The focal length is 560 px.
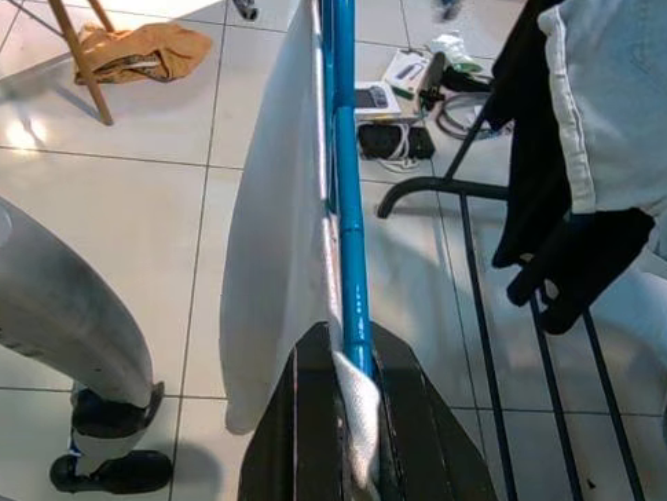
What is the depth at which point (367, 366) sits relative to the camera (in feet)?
0.263

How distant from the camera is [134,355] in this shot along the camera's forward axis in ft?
1.794

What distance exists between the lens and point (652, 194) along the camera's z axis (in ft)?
2.044

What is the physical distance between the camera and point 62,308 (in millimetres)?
444

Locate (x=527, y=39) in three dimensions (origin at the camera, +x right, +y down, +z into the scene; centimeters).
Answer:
(24.9, -27.4, 74.5)

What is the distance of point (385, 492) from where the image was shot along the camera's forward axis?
0.067 metres

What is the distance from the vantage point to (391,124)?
152.6 cm

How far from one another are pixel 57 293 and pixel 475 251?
106.4cm

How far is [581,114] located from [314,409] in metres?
0.643

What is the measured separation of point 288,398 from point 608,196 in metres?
0.662

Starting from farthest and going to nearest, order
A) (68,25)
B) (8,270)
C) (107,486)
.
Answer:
1. (68,25)
2. (107,486)
3. (8,270)

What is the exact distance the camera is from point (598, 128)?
2.049ft

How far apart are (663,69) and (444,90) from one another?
3.872 ft

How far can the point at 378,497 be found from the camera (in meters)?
0.068

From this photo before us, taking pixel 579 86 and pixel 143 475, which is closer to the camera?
pixel 579 86

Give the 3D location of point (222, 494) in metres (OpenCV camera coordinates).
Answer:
(-0.194, 0.421, 0.935)

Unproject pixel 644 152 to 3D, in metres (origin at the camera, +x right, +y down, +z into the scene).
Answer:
(0.324, -0.103, 0.605)

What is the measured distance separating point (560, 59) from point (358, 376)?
63.2 cm

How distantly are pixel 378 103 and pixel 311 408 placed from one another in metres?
1.537

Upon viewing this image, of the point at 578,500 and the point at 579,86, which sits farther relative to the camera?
the point at 578,500

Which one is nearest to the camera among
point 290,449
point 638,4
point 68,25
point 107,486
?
point 290,449

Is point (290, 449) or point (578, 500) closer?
point (290, 449)

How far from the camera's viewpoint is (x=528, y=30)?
0.743 metres
